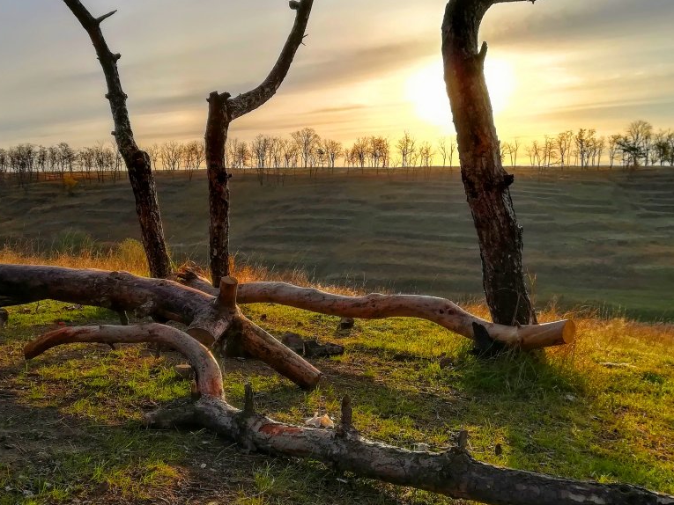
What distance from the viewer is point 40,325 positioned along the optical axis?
711cm

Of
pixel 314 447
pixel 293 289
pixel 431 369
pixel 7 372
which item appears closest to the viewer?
pixel 314 447

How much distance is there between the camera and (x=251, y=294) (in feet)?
25.3

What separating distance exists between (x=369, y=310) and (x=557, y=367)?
7.06ft

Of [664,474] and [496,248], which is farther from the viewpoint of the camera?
[496,248]

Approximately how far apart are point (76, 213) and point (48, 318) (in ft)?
243

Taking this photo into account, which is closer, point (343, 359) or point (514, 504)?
point (514, 504)

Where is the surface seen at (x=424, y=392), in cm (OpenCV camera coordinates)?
(80, 130, 539)

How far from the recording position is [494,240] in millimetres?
6406

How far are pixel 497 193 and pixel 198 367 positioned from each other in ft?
12.2

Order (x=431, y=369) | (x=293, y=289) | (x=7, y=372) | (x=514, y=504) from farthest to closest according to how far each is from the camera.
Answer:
(x=293, y=289) > (x=431, y=369) > (x=7, y=372) > (x=514, y=504)

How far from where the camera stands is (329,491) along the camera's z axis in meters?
3.27

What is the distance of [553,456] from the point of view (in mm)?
4138

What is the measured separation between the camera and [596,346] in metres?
7.42

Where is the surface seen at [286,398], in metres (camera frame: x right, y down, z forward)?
(-0.44, 1.28, 4.99)

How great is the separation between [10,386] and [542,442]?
4.31 m

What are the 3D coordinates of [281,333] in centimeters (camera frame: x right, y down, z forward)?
(-73, 106, 740)

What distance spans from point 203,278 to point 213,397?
13.7 ft

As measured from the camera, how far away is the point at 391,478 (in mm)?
3217

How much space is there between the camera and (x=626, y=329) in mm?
10622

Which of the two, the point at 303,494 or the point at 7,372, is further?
the point at 7,372

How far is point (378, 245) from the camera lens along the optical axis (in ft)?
223

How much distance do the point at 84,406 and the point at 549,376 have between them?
14.0 feet
